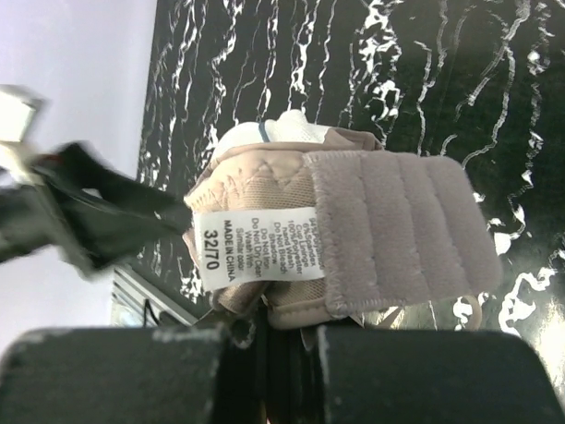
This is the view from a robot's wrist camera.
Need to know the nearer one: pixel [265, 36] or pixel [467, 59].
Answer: pixel [467, 59]
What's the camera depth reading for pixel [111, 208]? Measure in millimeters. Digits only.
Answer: 281
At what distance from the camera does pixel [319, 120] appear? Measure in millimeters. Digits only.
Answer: 461
